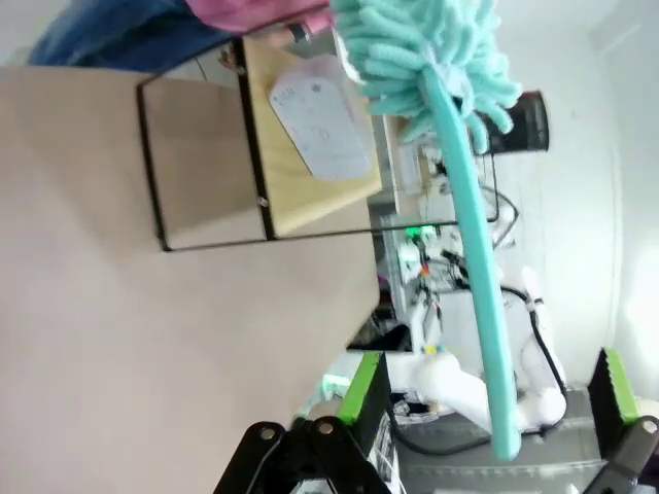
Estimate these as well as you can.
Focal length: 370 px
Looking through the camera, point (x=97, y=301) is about 32 centimetres away.
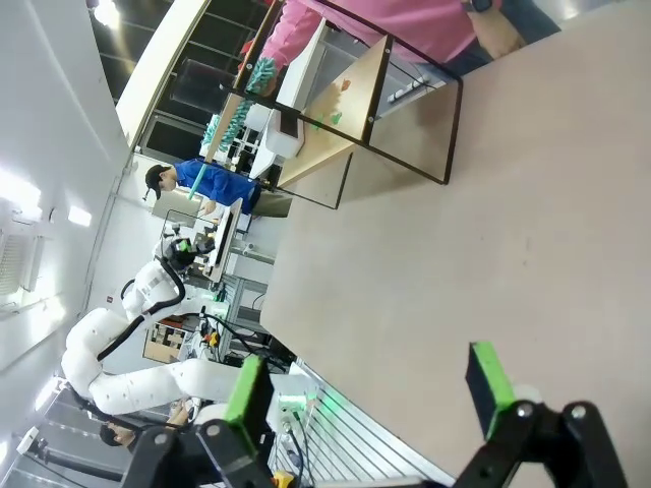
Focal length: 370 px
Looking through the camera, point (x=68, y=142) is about 274 centimetres away.
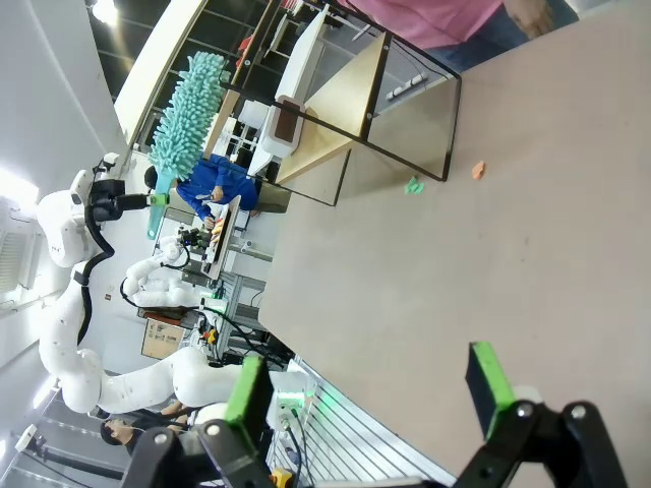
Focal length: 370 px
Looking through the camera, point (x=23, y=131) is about 193 centimetres away.
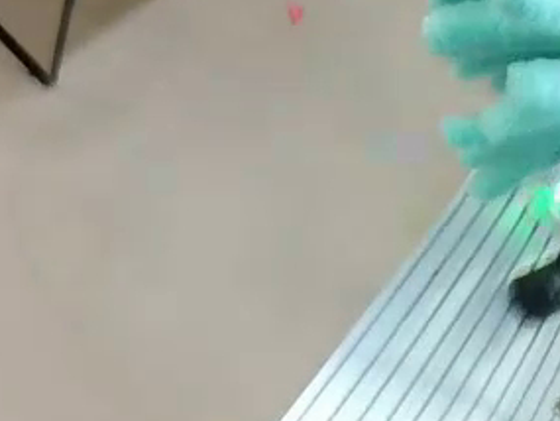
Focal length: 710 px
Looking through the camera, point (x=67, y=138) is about 66 centimetres away.
